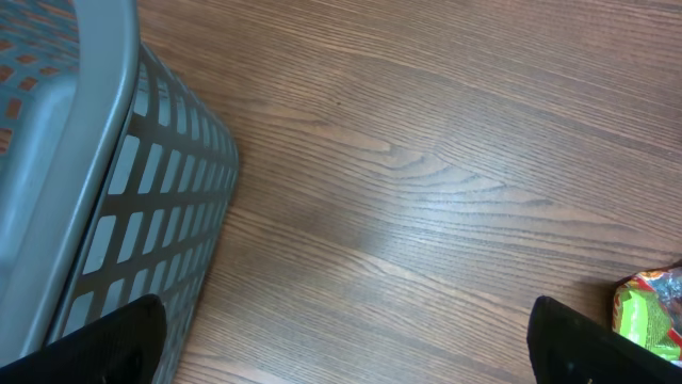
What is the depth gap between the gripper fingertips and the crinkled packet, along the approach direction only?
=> approx. 20.5 cm
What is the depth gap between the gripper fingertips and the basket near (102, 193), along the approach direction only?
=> approx. 5.4 cm
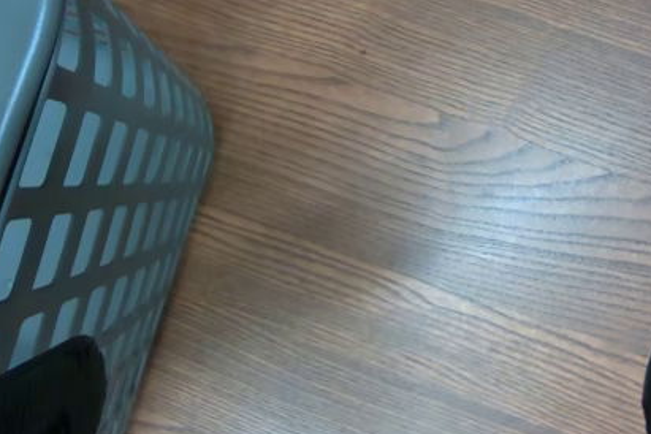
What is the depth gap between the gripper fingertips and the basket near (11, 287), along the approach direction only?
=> approx. 6.1 cm
